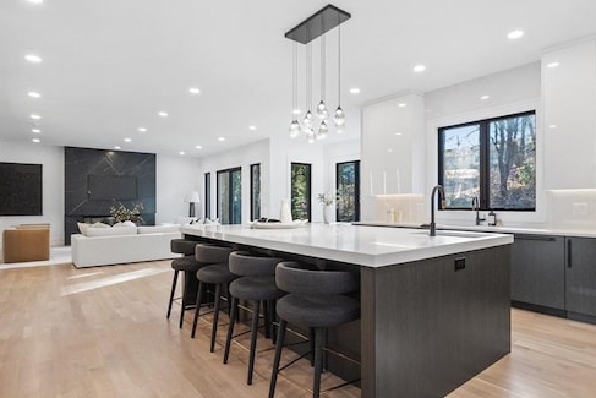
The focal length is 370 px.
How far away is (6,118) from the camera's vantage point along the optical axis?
7756 millimetres

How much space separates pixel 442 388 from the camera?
2205 millimetres

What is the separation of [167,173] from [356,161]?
7008 mm

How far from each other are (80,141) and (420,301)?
10832 mm

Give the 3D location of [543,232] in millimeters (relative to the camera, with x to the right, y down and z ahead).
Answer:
(2550, 343, 3660)

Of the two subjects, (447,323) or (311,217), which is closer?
(447,323)

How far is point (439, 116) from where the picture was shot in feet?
17.4

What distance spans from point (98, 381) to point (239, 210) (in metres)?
9.21

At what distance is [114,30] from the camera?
3.77m

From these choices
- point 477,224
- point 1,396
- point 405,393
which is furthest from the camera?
point 477,224

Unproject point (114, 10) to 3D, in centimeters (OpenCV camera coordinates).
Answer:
(-158, -164, 339)

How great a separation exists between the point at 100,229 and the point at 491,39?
705 centimetres

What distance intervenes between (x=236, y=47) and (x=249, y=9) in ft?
2.83

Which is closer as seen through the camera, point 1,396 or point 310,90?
point 1,396

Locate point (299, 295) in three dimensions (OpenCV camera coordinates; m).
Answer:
(0.01, 0.58, 2.23)

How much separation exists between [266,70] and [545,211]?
12.4ft

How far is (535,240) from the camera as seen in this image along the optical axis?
147 inches

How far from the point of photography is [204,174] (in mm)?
13604

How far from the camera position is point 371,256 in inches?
70.9

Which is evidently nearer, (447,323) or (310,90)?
(447,323)

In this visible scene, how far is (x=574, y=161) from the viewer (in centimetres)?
366

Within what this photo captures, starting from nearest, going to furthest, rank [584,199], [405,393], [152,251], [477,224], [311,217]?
1. [405,393]
2. [584,199]
3. [477,224]
4. [152,251]
5. [311,217]

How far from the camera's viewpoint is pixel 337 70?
4.64 meters
